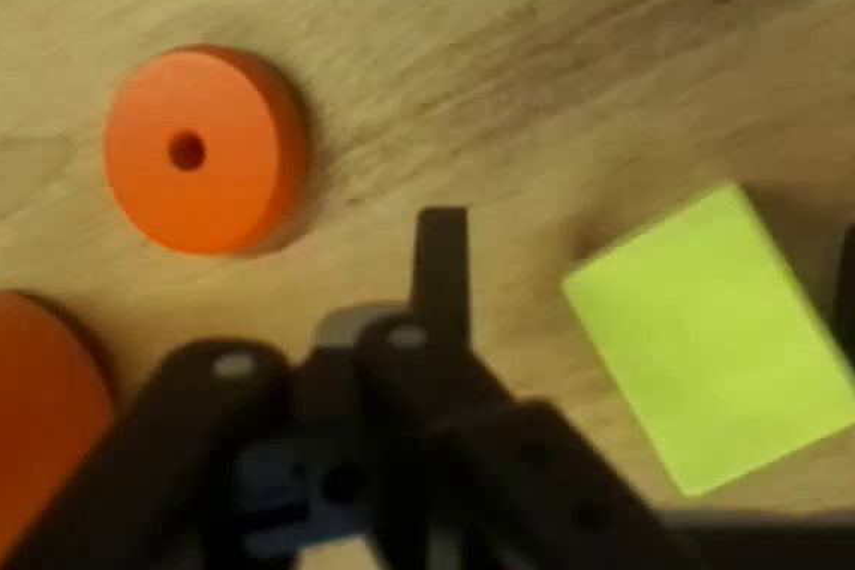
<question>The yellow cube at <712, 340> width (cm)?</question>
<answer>Approx. 2.9 cm</answer>
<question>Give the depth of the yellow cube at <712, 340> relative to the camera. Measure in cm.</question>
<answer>Approx. 15.2 cm</answer>
